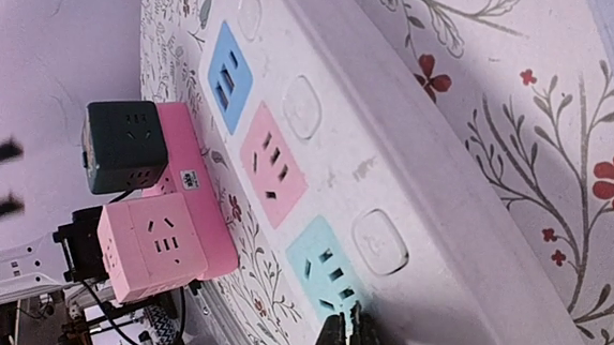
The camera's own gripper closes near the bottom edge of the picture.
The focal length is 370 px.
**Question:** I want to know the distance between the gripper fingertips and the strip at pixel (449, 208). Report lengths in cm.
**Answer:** About 4.7 cm.

